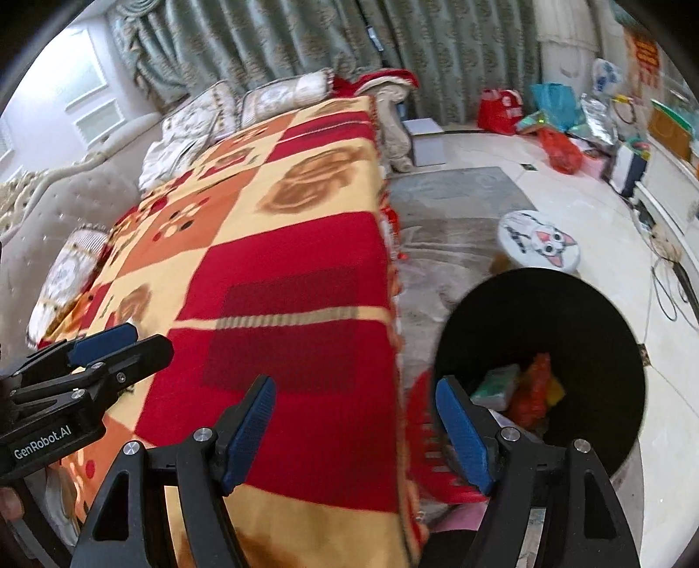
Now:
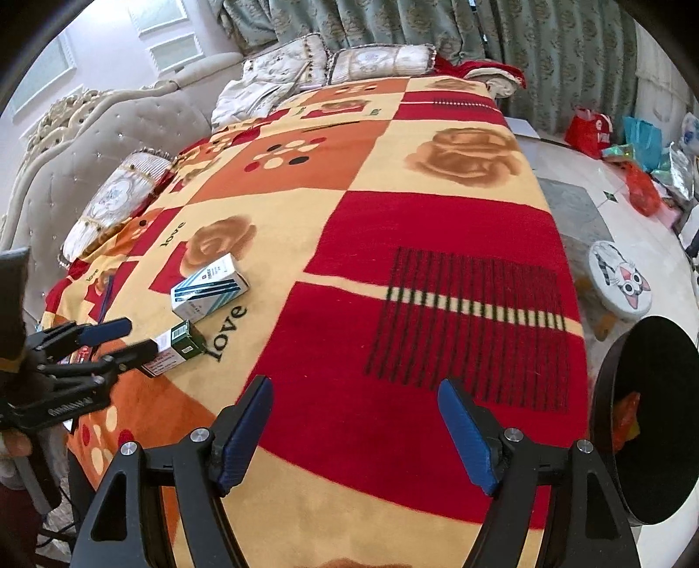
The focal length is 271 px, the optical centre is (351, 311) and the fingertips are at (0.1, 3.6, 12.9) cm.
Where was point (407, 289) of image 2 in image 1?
[230, 318]
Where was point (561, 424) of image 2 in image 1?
[345, 401]
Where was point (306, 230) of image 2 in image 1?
[181, 287]
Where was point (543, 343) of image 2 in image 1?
[330, 334]
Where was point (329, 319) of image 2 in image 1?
[184, 351]
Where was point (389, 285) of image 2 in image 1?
[220, 317]
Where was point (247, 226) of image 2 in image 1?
[147, 292]
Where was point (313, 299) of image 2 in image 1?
[176, 340]
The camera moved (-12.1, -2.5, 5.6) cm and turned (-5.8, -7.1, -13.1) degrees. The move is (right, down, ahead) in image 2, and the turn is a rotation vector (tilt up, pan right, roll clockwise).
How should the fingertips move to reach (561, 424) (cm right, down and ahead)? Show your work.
Match in image 1: (345, 401)
Lens distortion: too large to triangulate
Estimated depth ≈ 11.8 cm
Right of the camera ≈ 12.9 cm
Down from the camera ≈ 7.0 cm
From the fingertips = (right, down, depth) - fingertips = (12.9, 7.0, 11.8) - (0.1, 3.6, 12.9) = (12.8, 3.4, -1.1) cm
Would closing now pinch that exact spot? no
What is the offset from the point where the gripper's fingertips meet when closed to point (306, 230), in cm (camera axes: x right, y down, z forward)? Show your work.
Match in image 1: (181, 287)
Lens distortion: too large to triangulate
Estimated depth ≈ 25.9 cm
Right of the camera ≈ -4.5 cm
Down from the camera ≈ -8.0 cm
From the fingertips = (right, down, depth) - fingertips = (-4.5, -8.0, 25.9) - (0.1, 3.6, 12.9) = (-4.6, -11.6, 13.0) cm
Would closing now pinch that exact spot? no
